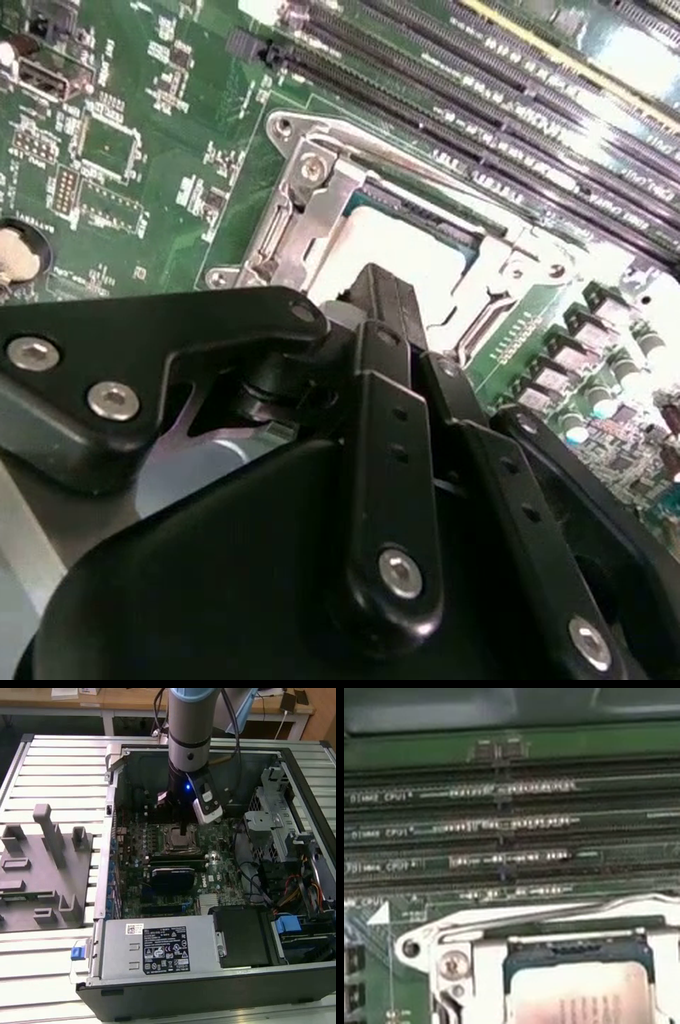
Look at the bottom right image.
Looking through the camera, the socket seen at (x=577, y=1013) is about 0.18m away.
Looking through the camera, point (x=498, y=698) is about 0.18m away.
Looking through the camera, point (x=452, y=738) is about 0.20m away.
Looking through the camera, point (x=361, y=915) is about 0.20m away.
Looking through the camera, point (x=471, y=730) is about 0.20m away.
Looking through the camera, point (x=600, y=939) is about 0.19m away.
